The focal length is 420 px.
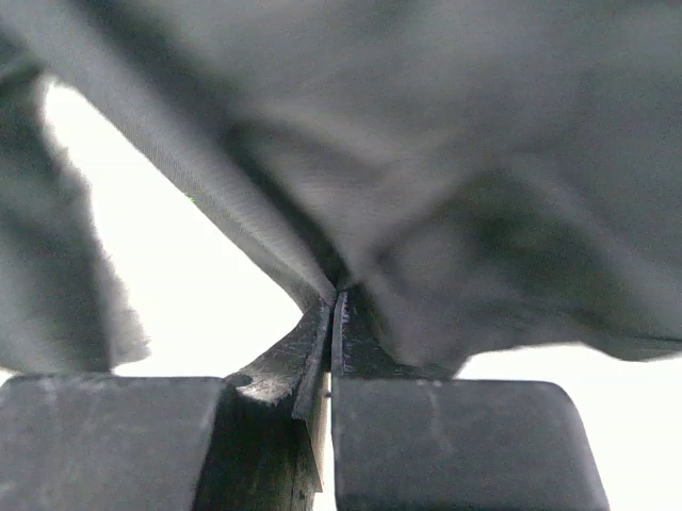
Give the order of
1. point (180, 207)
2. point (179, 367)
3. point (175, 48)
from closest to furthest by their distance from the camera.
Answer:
point (175, 48) → point (180, 207) → point (179, 367)

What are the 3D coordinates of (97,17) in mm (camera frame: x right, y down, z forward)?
(-77, -72, 127)

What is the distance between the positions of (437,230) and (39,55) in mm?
143

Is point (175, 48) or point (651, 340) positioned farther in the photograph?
point (651, 340)

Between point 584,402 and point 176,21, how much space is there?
0.205 meters

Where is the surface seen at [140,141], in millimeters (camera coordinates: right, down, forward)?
(-72, -39, 142)

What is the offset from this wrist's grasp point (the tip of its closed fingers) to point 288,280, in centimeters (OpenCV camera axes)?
(-1.8, -0.9, 0.6)

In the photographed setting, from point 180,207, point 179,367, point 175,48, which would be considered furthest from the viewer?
point 179,367

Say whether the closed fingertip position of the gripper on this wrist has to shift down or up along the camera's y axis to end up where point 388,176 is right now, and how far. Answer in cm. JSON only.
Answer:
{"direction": "up", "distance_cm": 4.5}

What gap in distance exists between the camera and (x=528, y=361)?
165 mm

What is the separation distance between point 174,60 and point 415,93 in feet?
0.255

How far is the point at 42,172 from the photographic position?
0.495 ft

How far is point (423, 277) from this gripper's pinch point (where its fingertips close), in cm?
3.4

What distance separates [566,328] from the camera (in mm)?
157

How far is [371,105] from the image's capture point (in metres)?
0.133

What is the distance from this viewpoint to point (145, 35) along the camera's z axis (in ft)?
0.429

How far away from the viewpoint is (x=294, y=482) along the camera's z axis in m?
0.065

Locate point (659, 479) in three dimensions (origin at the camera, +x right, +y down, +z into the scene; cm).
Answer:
(13.5, 9.9, 18.1)

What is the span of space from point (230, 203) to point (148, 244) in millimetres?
41

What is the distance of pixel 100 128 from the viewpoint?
5.66 inches

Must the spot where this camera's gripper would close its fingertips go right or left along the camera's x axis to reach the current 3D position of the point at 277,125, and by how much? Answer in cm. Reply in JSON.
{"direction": "left", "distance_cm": 1.9}

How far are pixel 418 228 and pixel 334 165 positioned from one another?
0.036 m

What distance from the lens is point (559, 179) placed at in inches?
5.44

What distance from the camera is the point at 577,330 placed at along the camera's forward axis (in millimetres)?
157

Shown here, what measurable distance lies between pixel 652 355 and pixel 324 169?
142mm

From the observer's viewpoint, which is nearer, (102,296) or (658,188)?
(658,188)

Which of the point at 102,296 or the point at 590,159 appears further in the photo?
the point at 102,296
